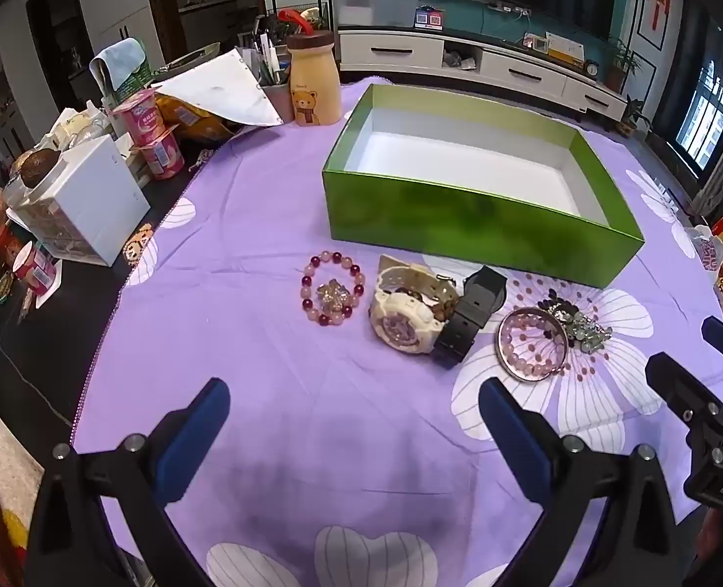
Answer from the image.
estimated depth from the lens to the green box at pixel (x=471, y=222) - 21.1 cm
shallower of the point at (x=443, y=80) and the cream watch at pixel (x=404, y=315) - the cream watch at pixel (x=404, y=315)
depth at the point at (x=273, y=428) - 17.8 cm
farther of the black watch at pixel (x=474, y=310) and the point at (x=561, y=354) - the point at (x=561, y=354)
